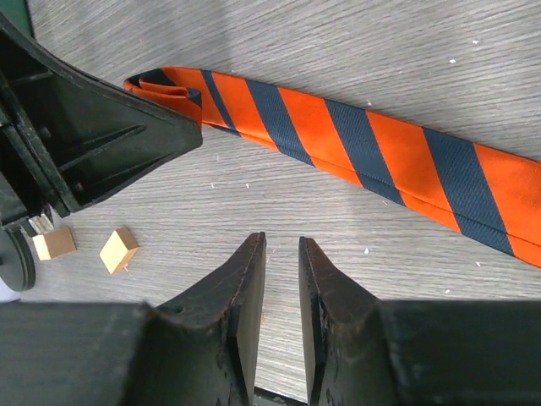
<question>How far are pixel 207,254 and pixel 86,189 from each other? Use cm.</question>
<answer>13.4 centimetres</answer>
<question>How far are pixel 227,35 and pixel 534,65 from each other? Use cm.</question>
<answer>17.6 centimetres</answer>
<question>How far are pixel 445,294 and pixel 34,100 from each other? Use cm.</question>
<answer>22.4 centimetres</answer>
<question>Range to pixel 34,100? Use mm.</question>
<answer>163 millimetres</answer>
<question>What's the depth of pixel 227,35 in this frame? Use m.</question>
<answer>0.242 metres</answer>
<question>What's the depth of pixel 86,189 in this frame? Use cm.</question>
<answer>18.7 centimetres</answer>
